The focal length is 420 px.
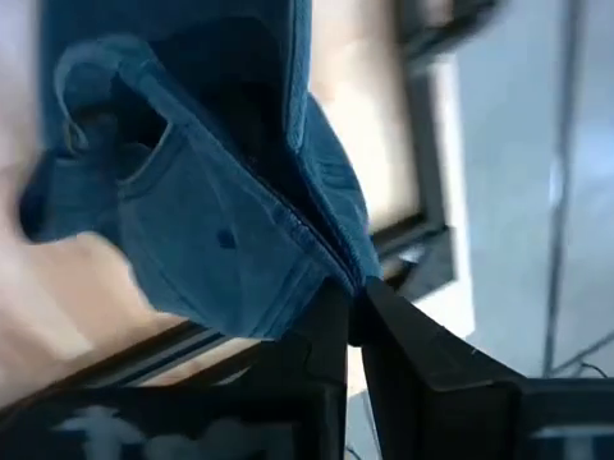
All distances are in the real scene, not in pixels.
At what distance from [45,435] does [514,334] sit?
226.3 cm

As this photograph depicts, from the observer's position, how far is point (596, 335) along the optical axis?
2.279m

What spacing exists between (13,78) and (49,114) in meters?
0.024

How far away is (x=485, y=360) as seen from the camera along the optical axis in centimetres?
6.3

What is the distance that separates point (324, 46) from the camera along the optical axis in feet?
0.886

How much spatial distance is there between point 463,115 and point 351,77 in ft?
3.935

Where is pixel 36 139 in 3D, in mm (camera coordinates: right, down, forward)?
(-154, -51, 239)

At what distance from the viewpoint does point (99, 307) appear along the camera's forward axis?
0.976 ft

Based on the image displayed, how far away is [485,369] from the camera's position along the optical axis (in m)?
0.059

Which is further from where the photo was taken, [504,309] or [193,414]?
[504,309]

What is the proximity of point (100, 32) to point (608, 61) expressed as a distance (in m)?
1.825

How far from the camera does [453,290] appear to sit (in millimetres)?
415

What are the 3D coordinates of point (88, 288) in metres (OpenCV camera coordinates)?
(-0.150, 0.040, 0.289)

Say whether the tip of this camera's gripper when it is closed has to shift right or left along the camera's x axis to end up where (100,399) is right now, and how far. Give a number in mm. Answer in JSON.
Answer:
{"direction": "left", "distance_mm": 32}

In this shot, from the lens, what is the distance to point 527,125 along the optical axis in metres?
1.463

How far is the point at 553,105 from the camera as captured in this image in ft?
4.811

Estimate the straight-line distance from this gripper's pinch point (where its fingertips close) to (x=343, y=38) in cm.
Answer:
21.8

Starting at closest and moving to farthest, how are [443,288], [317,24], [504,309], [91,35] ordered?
1. [91,35]
2. [317,24]
3. [443,288]
4. [504,309]

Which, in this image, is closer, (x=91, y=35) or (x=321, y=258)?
(x=321, y=258)

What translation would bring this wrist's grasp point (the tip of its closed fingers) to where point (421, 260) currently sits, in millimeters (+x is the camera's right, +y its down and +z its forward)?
(89, 9, 261)

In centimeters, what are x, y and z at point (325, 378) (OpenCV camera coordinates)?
(0.3, 2.1, 5.9)

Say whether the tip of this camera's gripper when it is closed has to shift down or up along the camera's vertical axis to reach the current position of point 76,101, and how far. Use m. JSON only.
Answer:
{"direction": "up", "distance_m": 0.082}

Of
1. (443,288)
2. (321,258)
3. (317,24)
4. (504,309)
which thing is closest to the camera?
(321,258)

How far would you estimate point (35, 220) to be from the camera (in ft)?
0.810

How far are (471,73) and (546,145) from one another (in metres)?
0.491

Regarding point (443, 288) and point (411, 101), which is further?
point (443, 288)

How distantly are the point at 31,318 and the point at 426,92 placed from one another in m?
0.317
